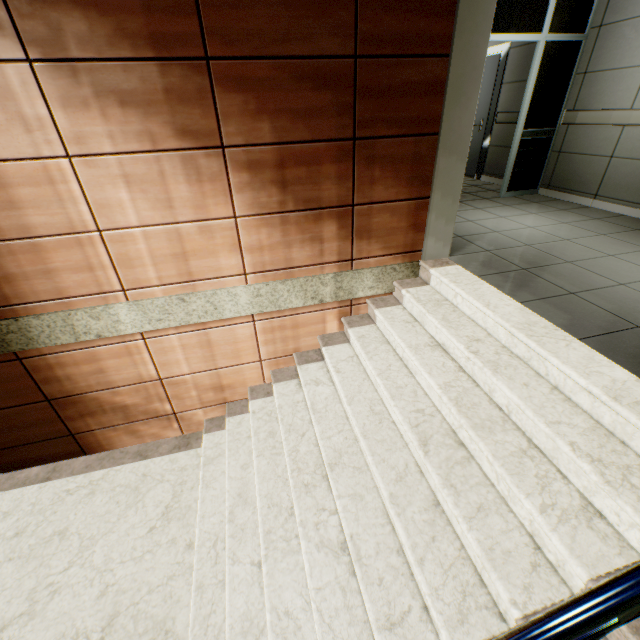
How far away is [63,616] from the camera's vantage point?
2.35 meters

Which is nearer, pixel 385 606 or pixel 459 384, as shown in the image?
pixel 385 606

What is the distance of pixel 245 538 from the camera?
242 cm

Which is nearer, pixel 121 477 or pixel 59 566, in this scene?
pixel 59 566

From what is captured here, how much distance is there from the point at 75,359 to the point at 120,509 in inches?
57.3

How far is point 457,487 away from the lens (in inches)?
71.1

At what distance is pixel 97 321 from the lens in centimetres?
272

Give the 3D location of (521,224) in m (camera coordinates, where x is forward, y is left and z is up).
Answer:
(4.08, -2.57, 1.22)

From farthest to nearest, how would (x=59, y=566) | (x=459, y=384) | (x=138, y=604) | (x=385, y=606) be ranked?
1. (x=59, y=566)
2. (x=138, y=604)
3. (x=459, y=384)
4. (x=385, y=606)

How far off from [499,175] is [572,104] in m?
1.56

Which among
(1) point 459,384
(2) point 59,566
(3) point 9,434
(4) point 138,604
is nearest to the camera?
(1) point 459,384

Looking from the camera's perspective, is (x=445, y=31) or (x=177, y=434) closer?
(x=445, y=31)

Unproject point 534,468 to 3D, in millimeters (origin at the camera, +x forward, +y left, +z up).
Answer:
(1699, -1139, -789)

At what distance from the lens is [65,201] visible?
88.9 inches

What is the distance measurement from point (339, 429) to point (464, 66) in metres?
2.95

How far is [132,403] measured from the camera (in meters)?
3.28

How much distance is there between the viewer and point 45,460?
3385 millimetres

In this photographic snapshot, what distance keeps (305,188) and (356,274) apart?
931 mm

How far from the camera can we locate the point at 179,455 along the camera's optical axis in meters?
3.44

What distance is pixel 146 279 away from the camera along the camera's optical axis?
2.67 meters

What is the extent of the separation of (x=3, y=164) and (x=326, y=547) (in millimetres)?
3229

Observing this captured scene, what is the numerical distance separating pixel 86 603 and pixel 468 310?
12.2ft

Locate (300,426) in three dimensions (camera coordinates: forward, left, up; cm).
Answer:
(284, 17, -95)
